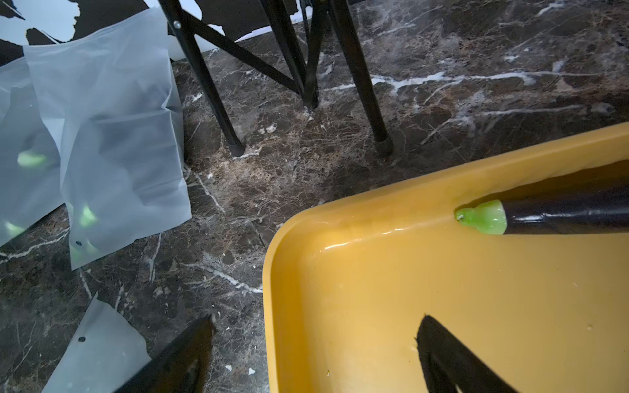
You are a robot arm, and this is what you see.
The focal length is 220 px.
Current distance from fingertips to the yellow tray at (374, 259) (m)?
0.150 m.
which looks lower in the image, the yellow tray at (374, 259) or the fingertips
The fingertips.
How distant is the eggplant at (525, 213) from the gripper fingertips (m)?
0.201 m.
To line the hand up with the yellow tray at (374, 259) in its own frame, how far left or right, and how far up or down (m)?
0.065 m right, 0.065 m down.
